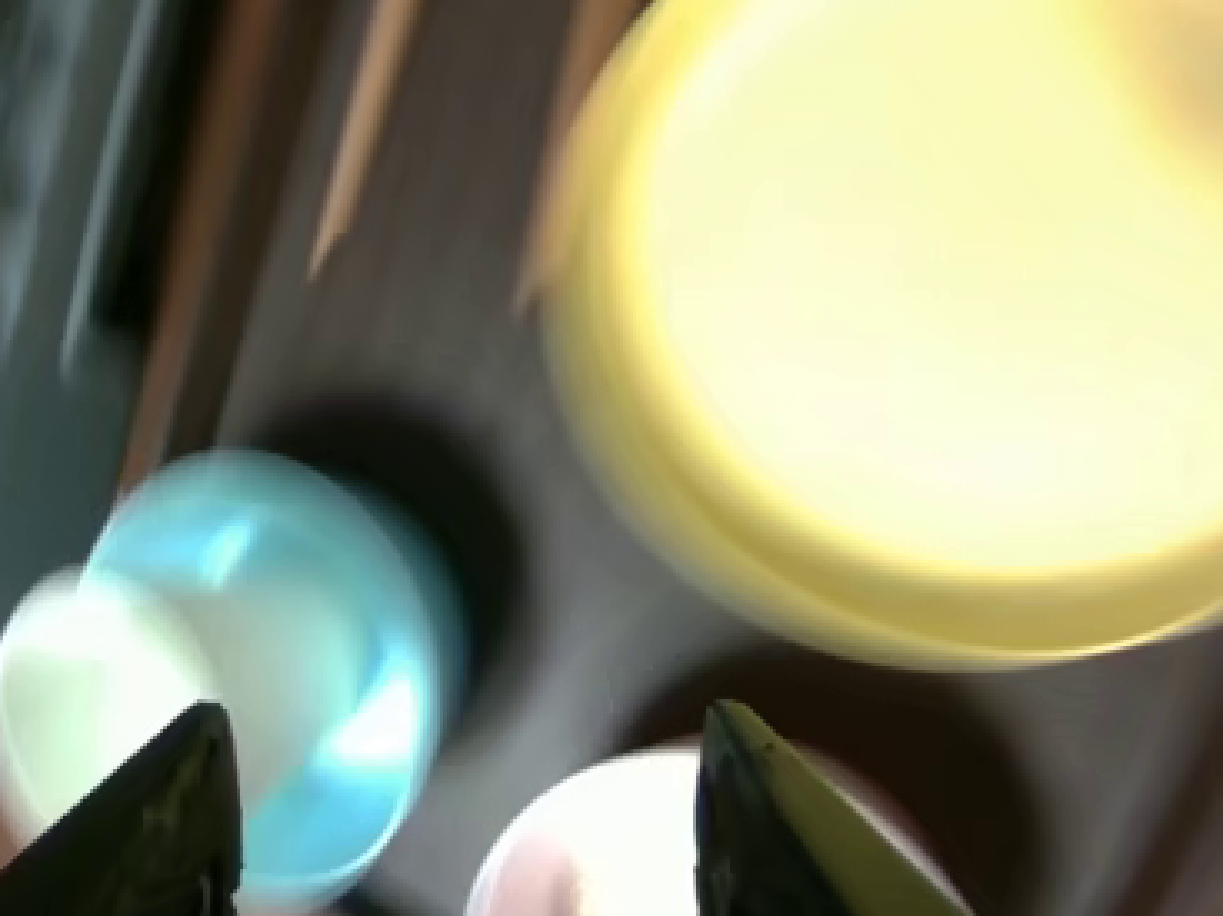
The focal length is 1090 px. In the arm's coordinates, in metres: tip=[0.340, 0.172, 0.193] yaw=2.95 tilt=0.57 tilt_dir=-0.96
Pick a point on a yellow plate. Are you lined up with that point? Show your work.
Yellow plate: at (1031, 318)
Spot straight below the gripper: (783, 510)
Error right in the picture ≈ 0.055 m
Error up in the picture ≈ 0.048 m
Picture right, in the arm's axes = (cos(yaw), sin(yaw)) = (cos(2.95), sin(2.95)) = (-0.982, 0.190)
Picture up, in the arm's axes = (-sin(yaw), cos(yaw)) = (-0.190, -0.982)
Move = error right × picture right + error up × picture up = 0.055 × (-0.982, 0.190) + 0.048 × (-0.190, -0.982) = (-0.063, -0.037) m
New position = tip + move = (0.340, 0.172) + (-0.063, -0.037) = (0.277, 0.135) m
Length of the move = √((-0.063)² + (-0.037)²) = 0.073 m
Lined up (within 0.02 m)? 0.073 ≥ 0.02, so no
